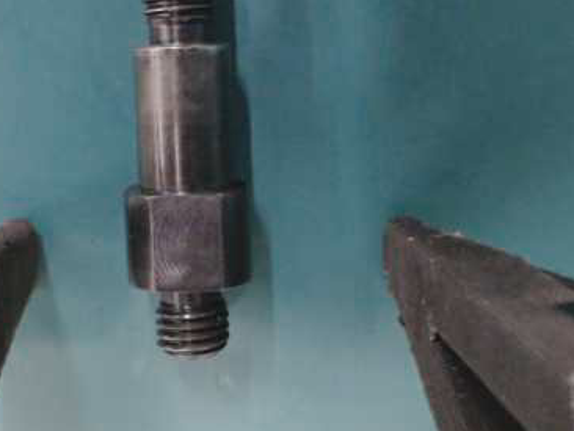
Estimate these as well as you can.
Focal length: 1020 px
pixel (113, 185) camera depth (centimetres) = 16.5
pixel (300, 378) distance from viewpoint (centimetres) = 17.4
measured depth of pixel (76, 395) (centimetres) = 17.1
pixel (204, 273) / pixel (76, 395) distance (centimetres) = 3.8
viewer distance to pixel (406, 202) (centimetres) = 16.9
